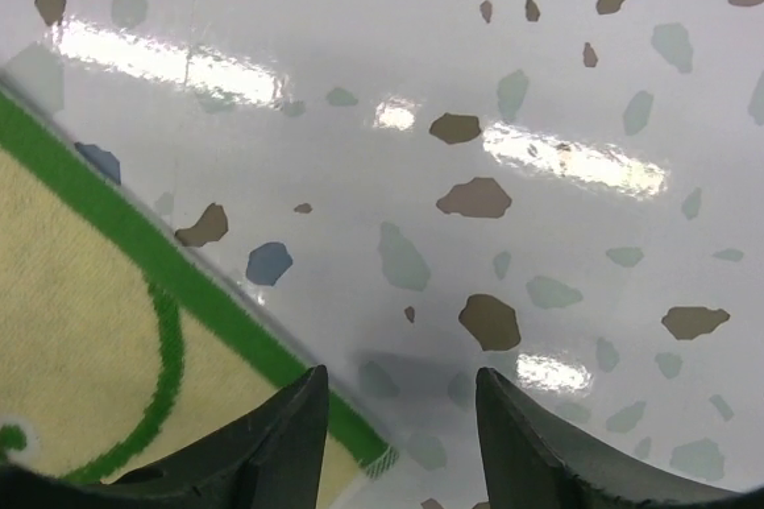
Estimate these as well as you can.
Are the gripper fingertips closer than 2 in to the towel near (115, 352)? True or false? false
